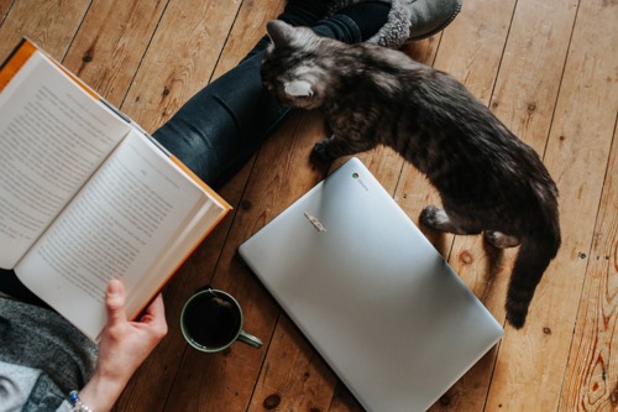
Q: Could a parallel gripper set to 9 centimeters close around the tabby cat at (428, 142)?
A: No
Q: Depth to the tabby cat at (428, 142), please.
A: 99.7 centimeters
